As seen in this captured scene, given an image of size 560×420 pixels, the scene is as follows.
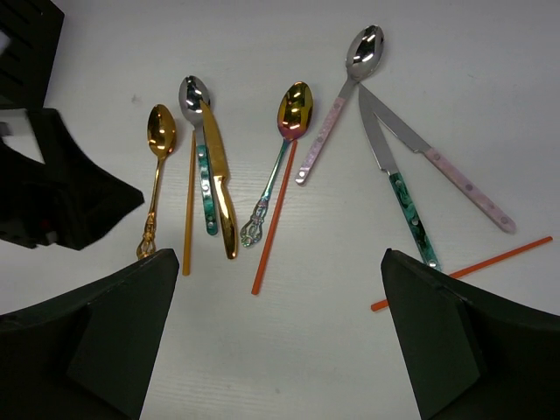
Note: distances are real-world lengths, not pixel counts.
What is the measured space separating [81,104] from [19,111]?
11.6 cm

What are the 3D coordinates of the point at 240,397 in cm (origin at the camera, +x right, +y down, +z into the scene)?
(-3.9, 20.0, 36.2)

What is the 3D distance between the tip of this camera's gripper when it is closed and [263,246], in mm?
248

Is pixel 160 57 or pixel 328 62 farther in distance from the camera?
pixel 160 57

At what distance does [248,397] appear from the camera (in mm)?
360

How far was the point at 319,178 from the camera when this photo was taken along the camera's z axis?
401 mm

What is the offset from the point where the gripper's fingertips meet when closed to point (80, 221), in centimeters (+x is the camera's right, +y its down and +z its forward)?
(-14.1, -1.1, 9.5)

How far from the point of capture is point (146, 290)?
117 millimetres

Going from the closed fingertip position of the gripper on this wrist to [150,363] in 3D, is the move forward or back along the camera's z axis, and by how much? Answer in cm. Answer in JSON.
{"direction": "back", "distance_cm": 2.7}

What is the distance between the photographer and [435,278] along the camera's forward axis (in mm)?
104

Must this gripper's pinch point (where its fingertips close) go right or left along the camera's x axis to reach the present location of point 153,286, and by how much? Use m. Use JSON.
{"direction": "left", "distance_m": 0.045}

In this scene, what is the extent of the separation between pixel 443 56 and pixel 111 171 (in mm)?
446

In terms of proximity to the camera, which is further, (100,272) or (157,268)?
(100,272)

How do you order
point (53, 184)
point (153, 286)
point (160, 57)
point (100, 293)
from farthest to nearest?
point (160, 57)
point (53, 184)
point (153, 286)
point (100, 293)

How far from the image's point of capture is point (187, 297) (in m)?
0.401

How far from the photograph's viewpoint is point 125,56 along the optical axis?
20.23 inches

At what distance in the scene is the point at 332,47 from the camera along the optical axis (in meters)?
0.438

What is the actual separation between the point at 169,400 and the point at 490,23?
56.6 centimetres

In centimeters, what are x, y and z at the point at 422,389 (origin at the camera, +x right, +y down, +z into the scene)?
(4.6, 5.7, 10.7)

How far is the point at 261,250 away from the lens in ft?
1.297

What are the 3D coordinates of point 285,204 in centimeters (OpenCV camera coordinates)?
(1.0, -0.5, 40.2)

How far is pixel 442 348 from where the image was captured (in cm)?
9.3

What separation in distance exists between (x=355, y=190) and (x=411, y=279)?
28.1 cm

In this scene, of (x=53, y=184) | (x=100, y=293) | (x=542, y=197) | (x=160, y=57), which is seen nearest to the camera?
(x=100, y=293)

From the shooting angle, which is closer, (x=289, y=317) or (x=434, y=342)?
(x=434, y=342)

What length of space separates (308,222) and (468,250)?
0.167 meters

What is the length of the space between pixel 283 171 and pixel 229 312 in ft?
0.574
